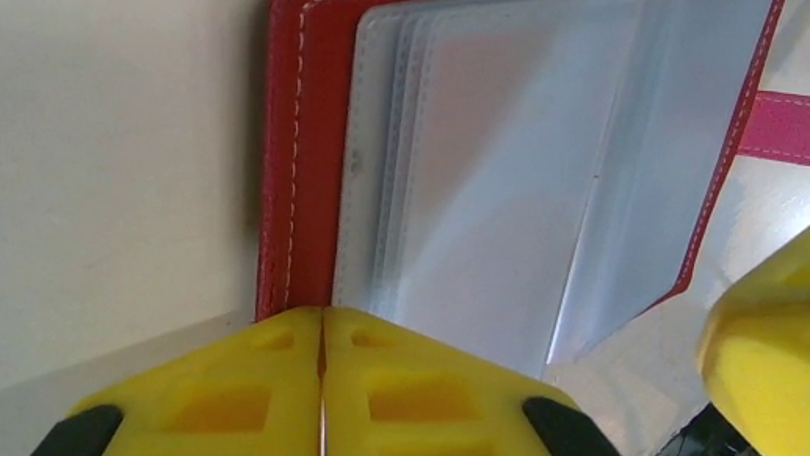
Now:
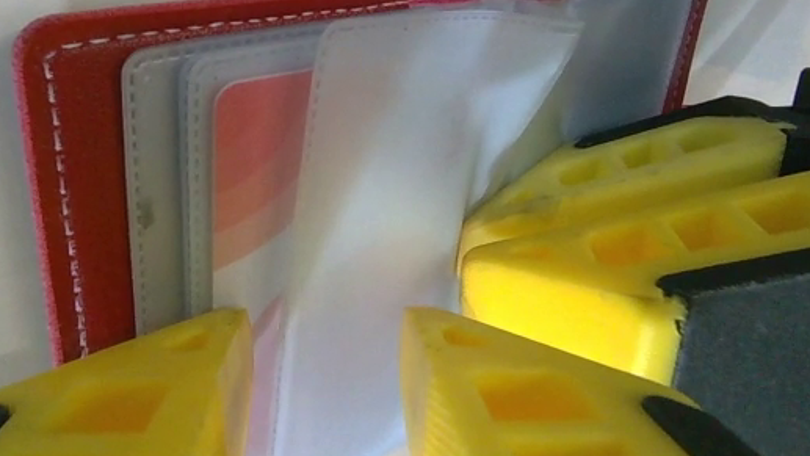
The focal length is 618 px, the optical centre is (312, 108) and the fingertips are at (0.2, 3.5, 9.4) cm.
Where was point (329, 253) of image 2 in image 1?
[441, 232]
